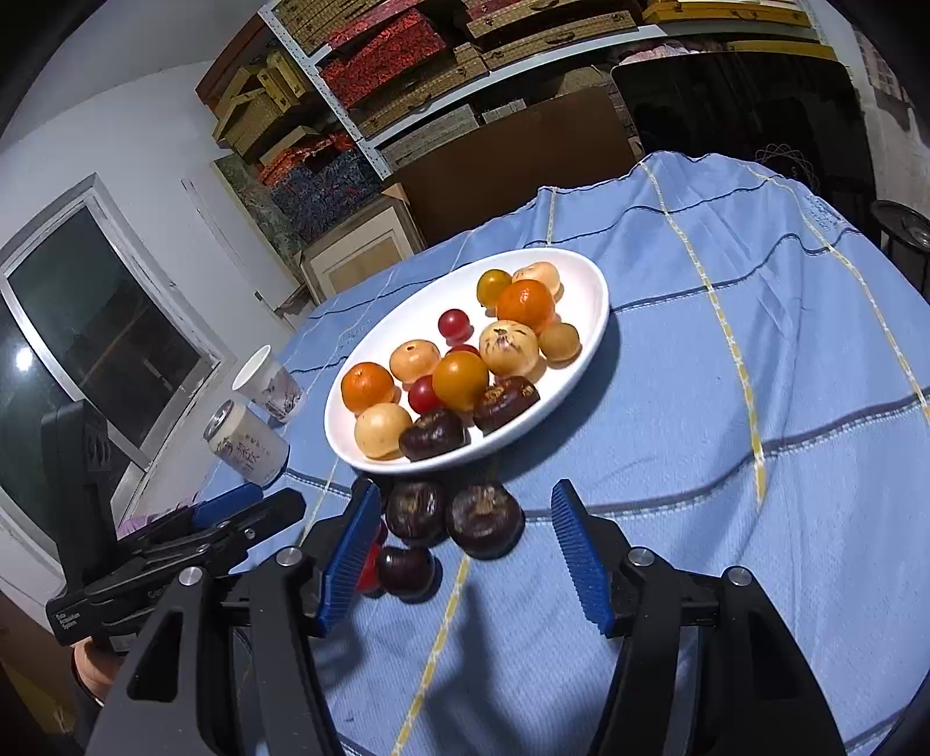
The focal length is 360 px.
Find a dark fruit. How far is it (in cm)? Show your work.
Position in the image: (486, 518)
Endpoints: (458, 545), (512, 496)
Size in pixels = √((512 - 458)² + (545 - 496)²) = 73 px
True size ≈ 3.8 cm
Distance from the camera = focal length × true size / size in pixels = 360 × 3.8 / 73 = 18.7 cm
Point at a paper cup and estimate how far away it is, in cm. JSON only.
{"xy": [263, 379], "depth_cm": 37.7}
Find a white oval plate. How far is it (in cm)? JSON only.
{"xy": [582, 305], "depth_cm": 25.8}
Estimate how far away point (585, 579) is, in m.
0.08
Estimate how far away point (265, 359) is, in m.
0.38
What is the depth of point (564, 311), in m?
0.28
